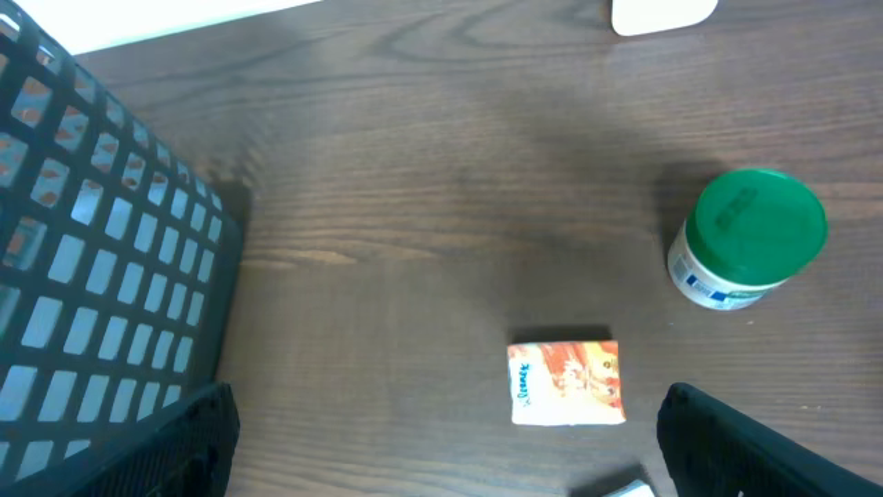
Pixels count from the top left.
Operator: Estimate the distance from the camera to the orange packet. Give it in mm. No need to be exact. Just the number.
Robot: 289
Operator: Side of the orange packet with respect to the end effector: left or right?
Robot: right
